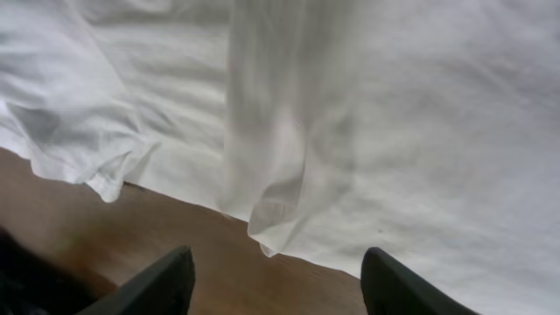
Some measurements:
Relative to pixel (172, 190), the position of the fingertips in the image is lower.
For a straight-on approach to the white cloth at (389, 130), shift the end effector 6.1cm to the right and 1.9cm up.
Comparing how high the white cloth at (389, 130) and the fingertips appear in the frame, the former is higher.
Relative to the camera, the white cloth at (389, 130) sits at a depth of 15.6cm.
